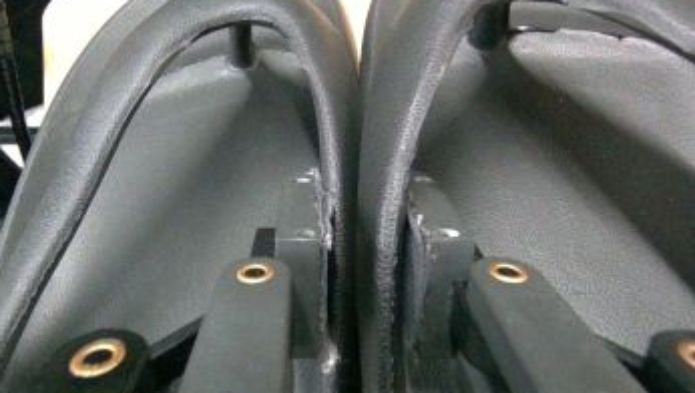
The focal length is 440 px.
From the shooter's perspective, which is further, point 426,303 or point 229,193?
point 229,193

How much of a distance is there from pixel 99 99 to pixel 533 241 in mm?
136

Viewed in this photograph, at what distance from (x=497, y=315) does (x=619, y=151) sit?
129mm

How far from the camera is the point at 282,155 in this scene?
0.535ft

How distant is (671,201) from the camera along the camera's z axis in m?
0.150

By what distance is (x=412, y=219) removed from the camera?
88 millimetres

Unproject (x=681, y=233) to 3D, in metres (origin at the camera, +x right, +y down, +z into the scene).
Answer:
(0.103, 0.011, 0.141)

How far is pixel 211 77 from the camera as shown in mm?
180

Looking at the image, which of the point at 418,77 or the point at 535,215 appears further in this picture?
the point at 535,215

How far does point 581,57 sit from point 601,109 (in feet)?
0.074

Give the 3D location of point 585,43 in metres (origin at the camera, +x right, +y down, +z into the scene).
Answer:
(0.093, -0.061, 0.175)

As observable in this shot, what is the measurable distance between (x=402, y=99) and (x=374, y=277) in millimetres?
37

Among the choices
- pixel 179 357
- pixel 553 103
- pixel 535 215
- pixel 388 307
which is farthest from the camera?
pixel 553 103

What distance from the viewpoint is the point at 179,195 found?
17.0cm

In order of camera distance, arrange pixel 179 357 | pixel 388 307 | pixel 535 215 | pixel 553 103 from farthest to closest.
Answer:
pixel 553 103 > pixel 535 215 > pixel 388 307 > pixel 179 357

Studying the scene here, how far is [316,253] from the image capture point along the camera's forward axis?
7.8 cm

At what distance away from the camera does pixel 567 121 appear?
170 mm

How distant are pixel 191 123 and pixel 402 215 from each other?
12.2 centimetres

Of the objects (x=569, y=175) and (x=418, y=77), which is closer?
(x=418, y=77)

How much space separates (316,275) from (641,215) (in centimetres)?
12.4

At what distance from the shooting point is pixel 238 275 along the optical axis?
0.071 metres

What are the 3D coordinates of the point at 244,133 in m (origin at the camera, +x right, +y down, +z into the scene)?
(-0.041, -0.025, 0.170)

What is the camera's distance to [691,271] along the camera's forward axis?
13.2cm
